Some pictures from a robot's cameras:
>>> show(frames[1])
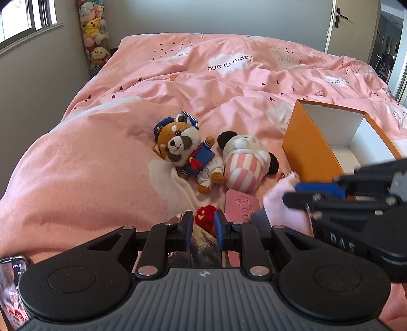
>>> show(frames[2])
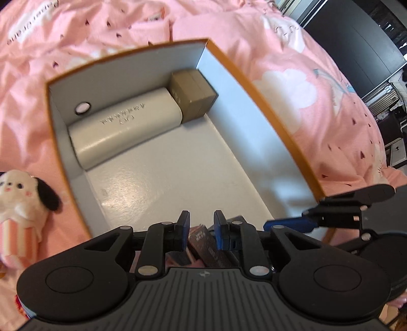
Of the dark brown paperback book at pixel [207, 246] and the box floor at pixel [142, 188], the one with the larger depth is the box floor.
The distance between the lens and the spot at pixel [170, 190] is 10.0 in.
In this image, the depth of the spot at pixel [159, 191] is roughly 9.7 in.
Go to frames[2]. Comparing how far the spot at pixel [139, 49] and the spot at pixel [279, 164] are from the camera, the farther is the spot at pixel [279, 164].
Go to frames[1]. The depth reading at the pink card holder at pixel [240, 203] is 9.6 in.
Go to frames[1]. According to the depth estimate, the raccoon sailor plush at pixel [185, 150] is 10.7 in from the camera.
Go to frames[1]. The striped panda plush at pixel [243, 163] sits 10.2 in from the camera.
